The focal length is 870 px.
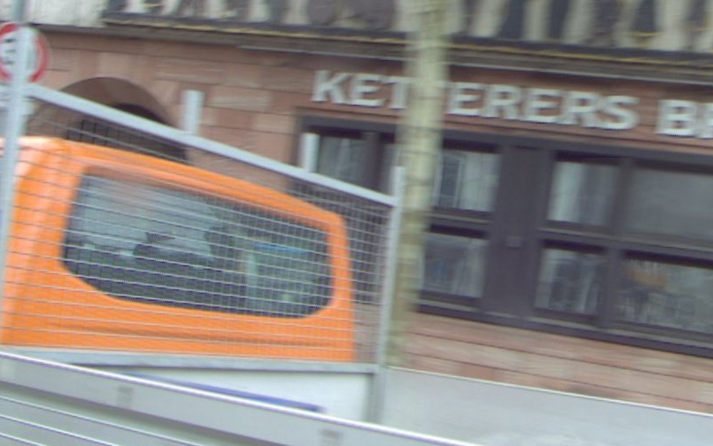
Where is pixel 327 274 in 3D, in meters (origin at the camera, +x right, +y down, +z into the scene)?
(-0.11, 0.19, 3.30)

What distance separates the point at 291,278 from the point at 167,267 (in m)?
0.58

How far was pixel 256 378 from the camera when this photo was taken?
3.06 metres

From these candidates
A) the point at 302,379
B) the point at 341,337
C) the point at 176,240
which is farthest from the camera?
the point at 341,337

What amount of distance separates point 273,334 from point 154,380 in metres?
0.59

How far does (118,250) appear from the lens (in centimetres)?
271

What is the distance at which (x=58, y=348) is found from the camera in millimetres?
2465

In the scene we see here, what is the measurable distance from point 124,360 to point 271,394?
608mm

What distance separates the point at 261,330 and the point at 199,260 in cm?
43

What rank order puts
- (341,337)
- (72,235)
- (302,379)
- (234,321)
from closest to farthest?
1. (72,235)
2. (234,321)
3. (302,379)
4. (341,337)

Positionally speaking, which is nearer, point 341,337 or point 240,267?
point 240,267

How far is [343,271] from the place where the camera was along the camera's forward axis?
11.1ft

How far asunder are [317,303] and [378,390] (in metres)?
0.59

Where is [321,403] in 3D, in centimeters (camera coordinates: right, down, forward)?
(-13, 68, 337)

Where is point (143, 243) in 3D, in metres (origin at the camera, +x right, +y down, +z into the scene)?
(-0.63, 0.07, 2.72)

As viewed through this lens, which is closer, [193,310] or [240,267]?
[193,310]

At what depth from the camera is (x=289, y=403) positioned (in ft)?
10.6

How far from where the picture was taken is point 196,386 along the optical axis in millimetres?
2831

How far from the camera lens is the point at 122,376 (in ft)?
8.61

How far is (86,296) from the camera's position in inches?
103

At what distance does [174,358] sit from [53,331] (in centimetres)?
46

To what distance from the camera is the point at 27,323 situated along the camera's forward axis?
2677 mm

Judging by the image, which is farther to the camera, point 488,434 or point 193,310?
point 488,434
